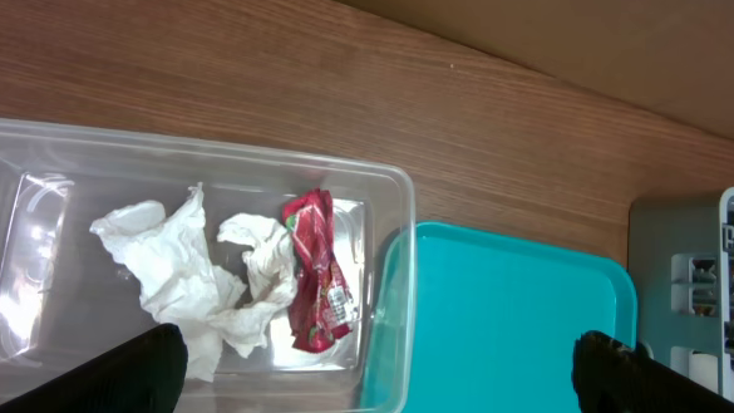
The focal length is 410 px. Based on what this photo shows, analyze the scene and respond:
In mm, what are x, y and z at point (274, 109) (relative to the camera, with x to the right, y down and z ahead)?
(-91, -96, 405)

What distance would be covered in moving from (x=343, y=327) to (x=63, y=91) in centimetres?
32.1

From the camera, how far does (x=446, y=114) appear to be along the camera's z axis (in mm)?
450

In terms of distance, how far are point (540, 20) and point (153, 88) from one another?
0.380m

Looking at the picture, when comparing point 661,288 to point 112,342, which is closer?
point 112,342

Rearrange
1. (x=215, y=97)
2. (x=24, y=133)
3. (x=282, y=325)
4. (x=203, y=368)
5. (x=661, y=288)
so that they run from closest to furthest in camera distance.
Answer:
(x=24, y=133) < (x=203, y=368) < (x=282, y=325) < (x=215, y=97) < (x=661, y=288)

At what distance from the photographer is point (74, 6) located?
0.375 m

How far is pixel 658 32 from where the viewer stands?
37.7 centimetres

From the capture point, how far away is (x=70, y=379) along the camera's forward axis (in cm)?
6.8

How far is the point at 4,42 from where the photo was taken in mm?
358

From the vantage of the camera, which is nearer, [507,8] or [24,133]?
[24,133]

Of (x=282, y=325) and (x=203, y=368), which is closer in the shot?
(x=203, y=368)

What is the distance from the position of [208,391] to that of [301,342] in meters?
0.088

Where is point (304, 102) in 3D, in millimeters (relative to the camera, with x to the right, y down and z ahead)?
(-63, -105, 413)

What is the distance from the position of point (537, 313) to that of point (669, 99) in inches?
12.47

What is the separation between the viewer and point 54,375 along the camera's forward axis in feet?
1.074

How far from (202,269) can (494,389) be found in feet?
1.015

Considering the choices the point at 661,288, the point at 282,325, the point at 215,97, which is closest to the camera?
the point at 282,325

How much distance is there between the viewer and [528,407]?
42.1cm

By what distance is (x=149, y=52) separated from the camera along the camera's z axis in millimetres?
385

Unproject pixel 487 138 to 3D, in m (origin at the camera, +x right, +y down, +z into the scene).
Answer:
(0.137, -0.077, 0.459)

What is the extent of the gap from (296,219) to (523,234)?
255 millimetres

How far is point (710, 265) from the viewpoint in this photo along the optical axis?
39.0cm
